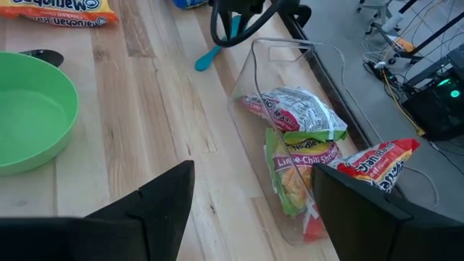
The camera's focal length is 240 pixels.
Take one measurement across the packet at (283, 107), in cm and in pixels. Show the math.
Real size: about 15.4 cm
Edge pixels: (240, 96), (345, 124)
Apparent size = sqrt((345 - 240)^2 + (124 - 96)^2) = 109 px
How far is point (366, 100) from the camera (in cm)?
225.3
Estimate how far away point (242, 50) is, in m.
0.442
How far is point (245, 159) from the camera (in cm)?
32.4
